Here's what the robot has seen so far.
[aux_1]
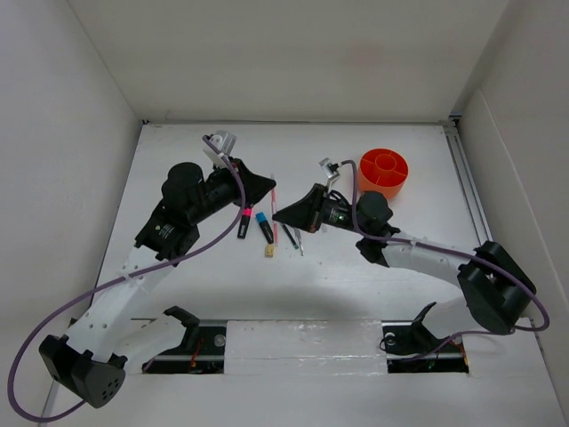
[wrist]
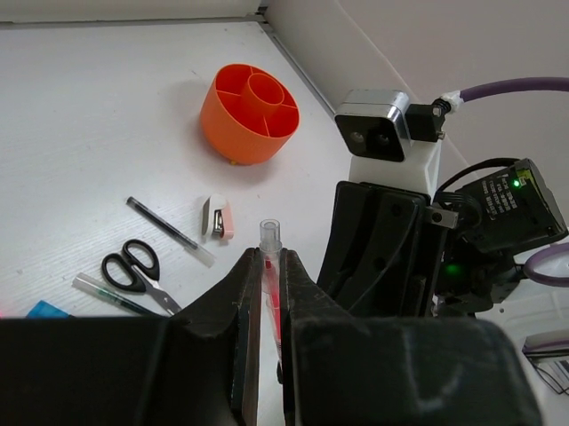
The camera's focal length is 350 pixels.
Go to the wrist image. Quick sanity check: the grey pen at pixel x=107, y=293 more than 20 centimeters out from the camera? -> Yes.
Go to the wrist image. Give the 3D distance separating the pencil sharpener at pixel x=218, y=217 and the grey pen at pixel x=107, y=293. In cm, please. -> 17.2 centimeters.
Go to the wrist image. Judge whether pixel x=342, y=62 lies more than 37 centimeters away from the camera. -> Yes.
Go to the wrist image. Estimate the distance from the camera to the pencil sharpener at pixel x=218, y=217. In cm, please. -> 49.7 centimeters.
